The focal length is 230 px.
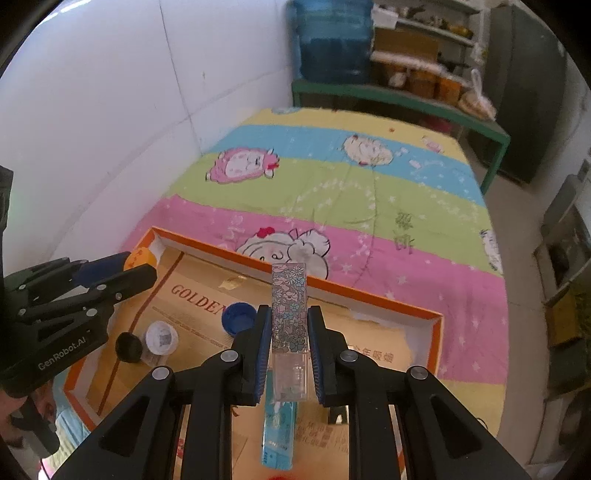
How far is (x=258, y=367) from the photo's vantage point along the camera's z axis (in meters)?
0.076

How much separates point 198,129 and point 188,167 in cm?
7.7

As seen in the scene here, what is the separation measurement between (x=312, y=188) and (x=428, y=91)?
0.693m

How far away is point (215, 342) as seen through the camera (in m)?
0.175

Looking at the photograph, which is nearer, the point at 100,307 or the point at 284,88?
the point at 100,307

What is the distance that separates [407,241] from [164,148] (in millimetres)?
372

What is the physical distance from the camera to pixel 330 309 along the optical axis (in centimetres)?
18.8

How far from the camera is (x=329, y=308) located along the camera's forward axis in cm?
18.8

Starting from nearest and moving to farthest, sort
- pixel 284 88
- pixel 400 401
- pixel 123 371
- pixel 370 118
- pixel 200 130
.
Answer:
pixel 400 401
pixel 123 371
pixel 200 130
pixel 370 118
pixel 284 88

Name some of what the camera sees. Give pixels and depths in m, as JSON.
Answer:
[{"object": "flowered box", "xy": [290, 312], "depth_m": 0.120}]

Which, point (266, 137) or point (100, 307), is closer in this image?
point (100, 307)

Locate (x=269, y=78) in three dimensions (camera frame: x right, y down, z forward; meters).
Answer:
(-0.064, -0.492, 0.504)

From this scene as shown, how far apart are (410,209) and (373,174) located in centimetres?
7.9

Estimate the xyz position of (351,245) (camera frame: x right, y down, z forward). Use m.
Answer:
(0.061, -0.007, 0.228)

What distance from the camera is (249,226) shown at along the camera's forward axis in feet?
0.831

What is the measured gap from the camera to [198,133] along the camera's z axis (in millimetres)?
357

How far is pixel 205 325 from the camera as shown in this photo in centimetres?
18.5

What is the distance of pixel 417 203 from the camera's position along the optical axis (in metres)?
0.260
